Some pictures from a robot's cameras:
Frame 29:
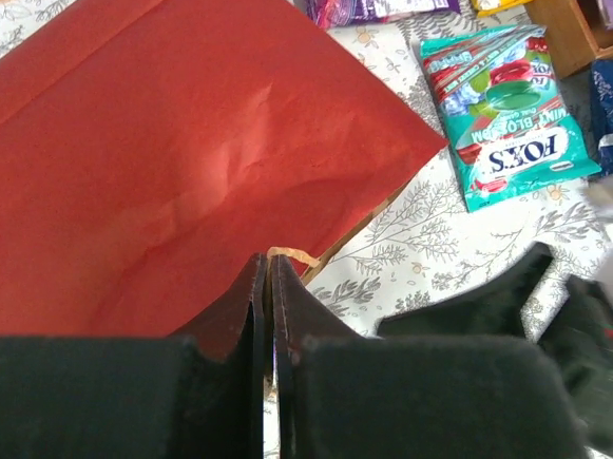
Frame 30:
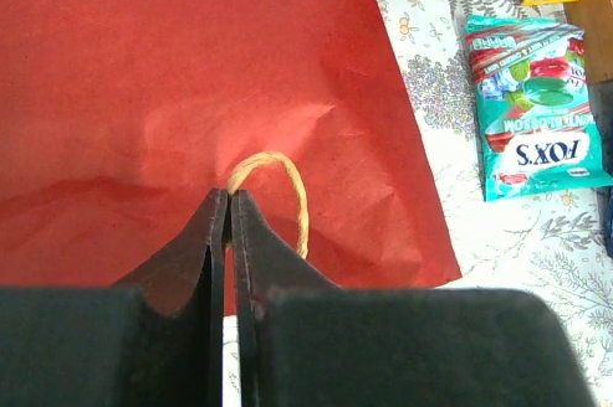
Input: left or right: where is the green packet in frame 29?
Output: right
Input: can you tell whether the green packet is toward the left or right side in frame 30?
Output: right
